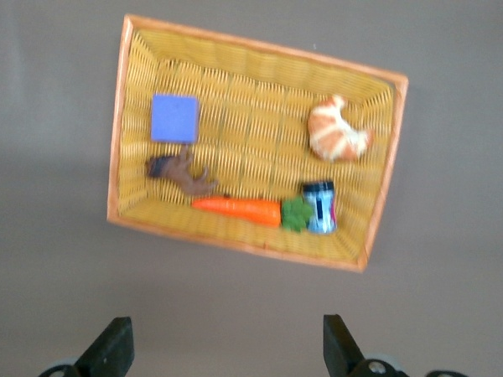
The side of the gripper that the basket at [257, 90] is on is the right.
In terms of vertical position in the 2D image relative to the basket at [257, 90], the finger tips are further down.
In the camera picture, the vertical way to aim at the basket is up.
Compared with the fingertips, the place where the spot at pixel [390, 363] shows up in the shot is lower.
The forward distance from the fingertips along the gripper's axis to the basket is 360 millimetres.
